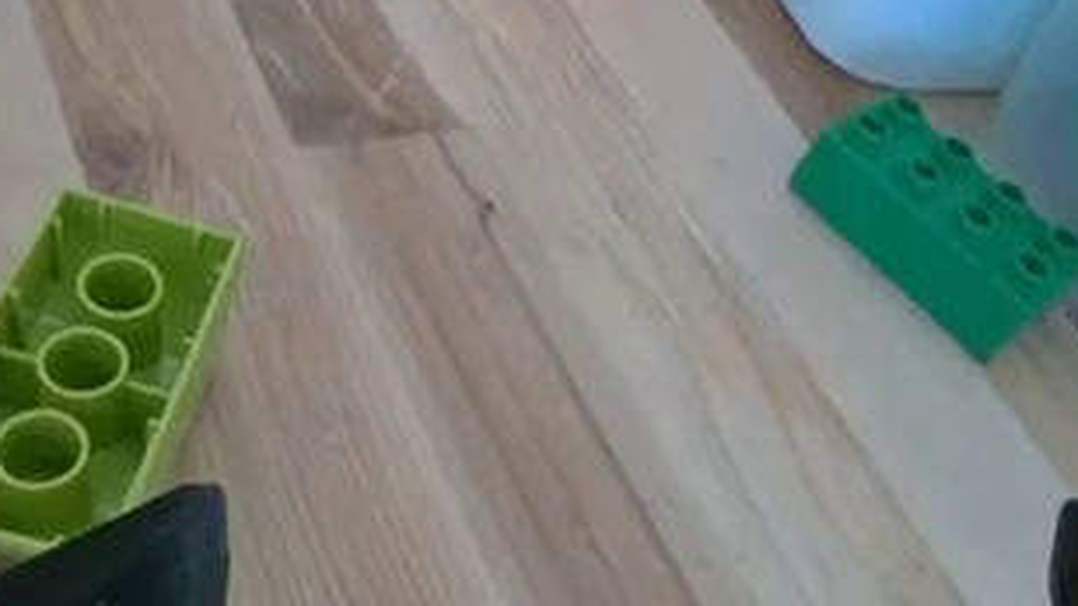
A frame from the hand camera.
1. If a flash went off at the camera, which object would its light reach last, the dark green brick at (936,218) or the light green brick at (68,376)?
the dark green brick
2. Which side of the photo is the dark green brick at (936,218) not on, right or left?
left
3. If the light green brick at (68,376) and the dark green brick at (936,218) swapped places, on which side of the light green brick at (68,376) would the dark green brick at (936,218) then be in the image, right or left?
left
4. If a function returns true when its first argument is nearer the camera, does `check(the light green brick at (68,376), the dark green brick at (936,218))` return true?
yes
5. If the photo were mistakenly rotated 180 degrees and then flipped left-to-right, which side of centre would the light green brick at (68,376) be on, left or right?
left
